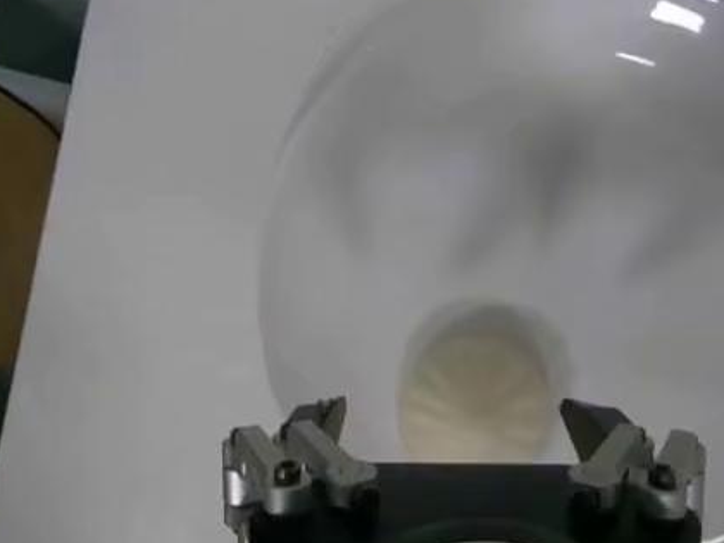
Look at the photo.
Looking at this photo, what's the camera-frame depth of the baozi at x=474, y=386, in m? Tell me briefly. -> Estimated at 0.278 m.
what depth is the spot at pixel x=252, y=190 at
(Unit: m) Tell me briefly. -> About 0.317 m from the camera.
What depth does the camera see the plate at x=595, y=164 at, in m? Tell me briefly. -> Roughly 0.280 m from the viewpoint.
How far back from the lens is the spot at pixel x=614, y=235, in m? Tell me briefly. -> Looks like 0.282 m.
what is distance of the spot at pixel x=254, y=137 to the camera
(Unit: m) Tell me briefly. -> I'd say 0.316 m.
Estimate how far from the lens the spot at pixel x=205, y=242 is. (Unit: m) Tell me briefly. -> 0.322 m.
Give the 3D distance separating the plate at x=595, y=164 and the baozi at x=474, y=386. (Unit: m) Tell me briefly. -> My estimate is 0.130 m.
